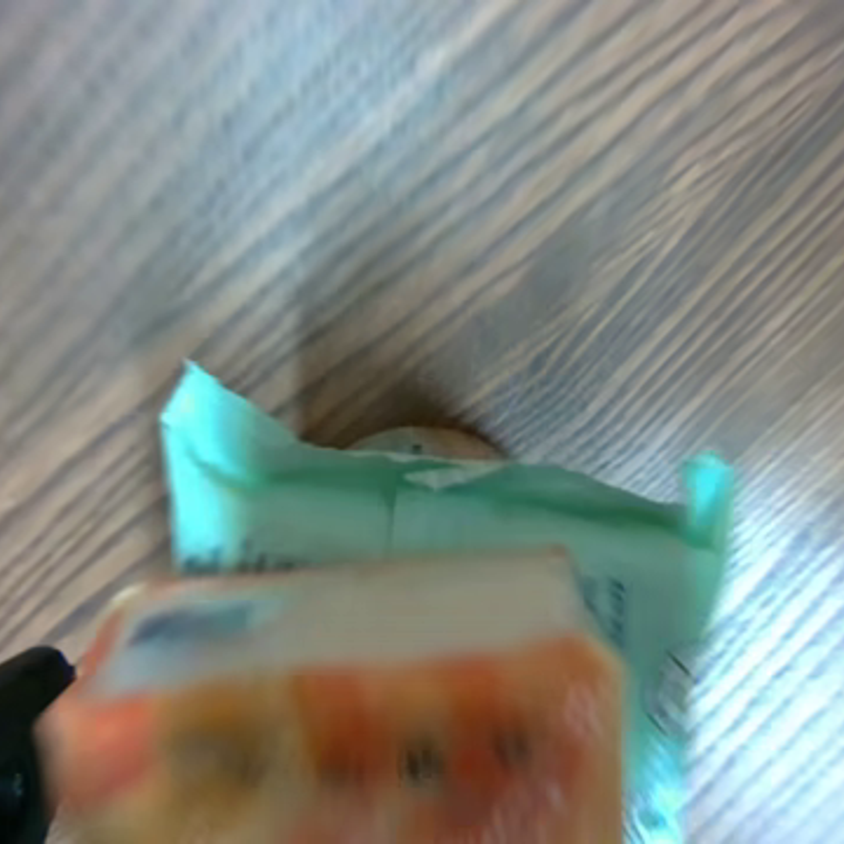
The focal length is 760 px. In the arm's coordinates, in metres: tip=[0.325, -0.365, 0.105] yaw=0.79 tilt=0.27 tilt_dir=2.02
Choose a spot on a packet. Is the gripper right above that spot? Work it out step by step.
Packet: at (427, 620)
Where the gripper would land: (466, 693)
Error right in the image ≈ -0.005 m
Error up in the image ≈ 0.015 m
Image right, in the arm's axes = (cos(yaw), sin(yaw)) = (cos(0.79), sin(0.79)) = (0.704, 0.710)
Image up, in the arm's axes = (-sin(yaw), cos(yaw)) = (-0.710, 0.704)
Move = error right × image right + error up × image up = -0.005 × (0.704, 0.710) + 0.015 × (-0.710, 0.704) = (-0.014, 0.007) m
Target = tip + move = (0.325, -0.365) + (-0.014, 0.007) = (0.311, -0.358) m
Length of the move = √((-0.014)² + 0.007²) = 0.016 m
Lined up (within 0.02 m)? 0.016 < 0.02, so yes
